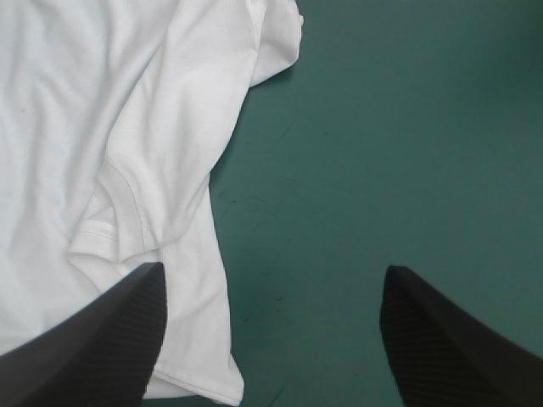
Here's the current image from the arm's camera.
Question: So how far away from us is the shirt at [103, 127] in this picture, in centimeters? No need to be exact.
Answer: 36 centimeters, roughly.

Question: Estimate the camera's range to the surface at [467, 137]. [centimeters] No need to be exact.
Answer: Estimated at 40 centimeters.

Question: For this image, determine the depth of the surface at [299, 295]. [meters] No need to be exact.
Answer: 0.35 meters.

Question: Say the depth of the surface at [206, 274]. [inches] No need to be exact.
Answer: About 14 inches from the camera.

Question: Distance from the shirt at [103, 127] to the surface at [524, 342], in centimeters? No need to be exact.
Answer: Just about 41 centimeters.

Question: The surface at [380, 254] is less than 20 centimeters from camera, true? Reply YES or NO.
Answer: NO

